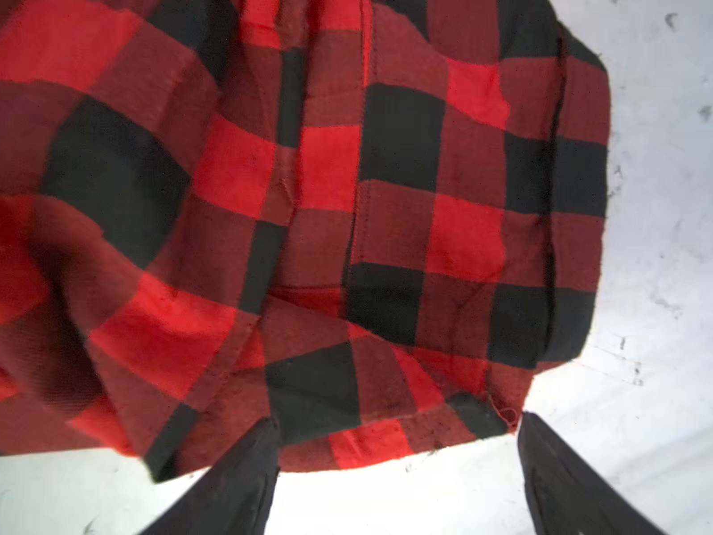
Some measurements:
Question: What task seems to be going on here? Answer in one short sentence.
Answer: The gripper seems to be handling or folding a piece of checked fabric.

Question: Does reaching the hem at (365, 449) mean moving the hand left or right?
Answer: left

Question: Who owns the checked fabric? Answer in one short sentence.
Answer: I can't tell from the photo who owns it.

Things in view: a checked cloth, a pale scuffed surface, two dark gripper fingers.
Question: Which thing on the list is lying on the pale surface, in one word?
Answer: Cloth

